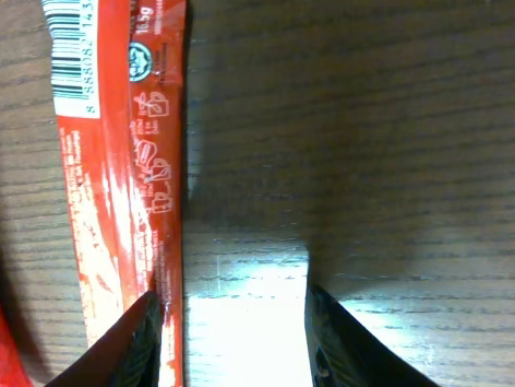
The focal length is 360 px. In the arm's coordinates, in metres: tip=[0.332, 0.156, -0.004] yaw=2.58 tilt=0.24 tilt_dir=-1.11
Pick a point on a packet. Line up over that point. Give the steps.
Packet: at (117, 31)
Spot straight below the gripper: (229, 302)
Error right in the picture ≈ -0.025 m
Error up in the picture ≈ 0.072 m
Picture right, in the arm's axes = (cos(yaw), sin(yaw)) = (cos(2.58), sin(2.58)) = (-0.846, 0.533)
Picture up, in the arm's axes = (-sin(yaw), cos(yaw)) = (-0.533, -0.846)
Move = error right × picture right + error up × picture up = -0.025 × (-0.846, 0.533) + 0.072 × (-0.533, -0.846) = (-0.017, -0.074) m
Goal = tip + move = (0.332, 0.156) + (-0.017, -0.074) = (0.315, 0.082) m
Distance to move = √((-0.017)² + (-0.074)²) = 0.076 m
Lined up already (within 0.02 m)? 0.076 ≥ 0.02, so no
